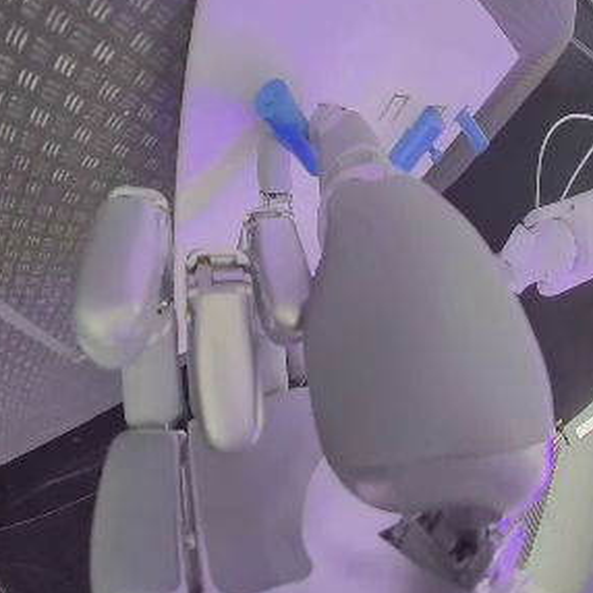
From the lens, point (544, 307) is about 820 mm away.
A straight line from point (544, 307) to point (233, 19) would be 1226 mm long.
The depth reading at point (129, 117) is 85 mm.
